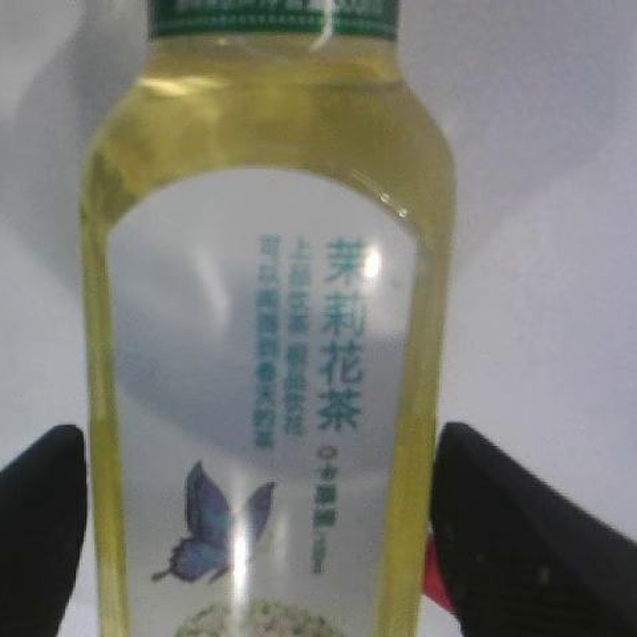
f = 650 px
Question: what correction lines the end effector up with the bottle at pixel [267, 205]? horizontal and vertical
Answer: right by 0.1 centimetres; up by 5.3 centimetres

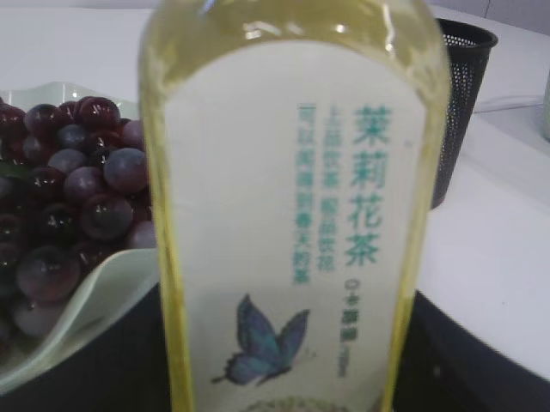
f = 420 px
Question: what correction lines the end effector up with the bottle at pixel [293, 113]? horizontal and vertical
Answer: right by 0.1 centimetres; up by 5.9 centimetres

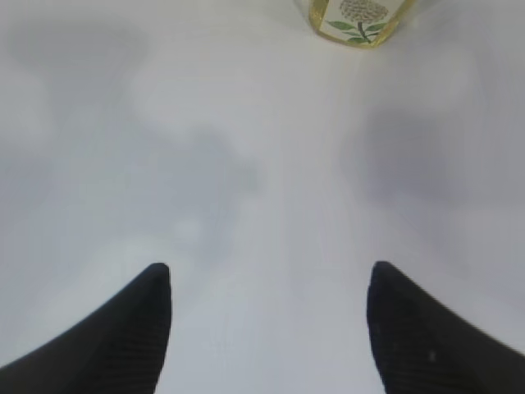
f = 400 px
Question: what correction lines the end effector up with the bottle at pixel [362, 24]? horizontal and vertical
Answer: right by 5.9 centimetres; up by 7.5 centimetres

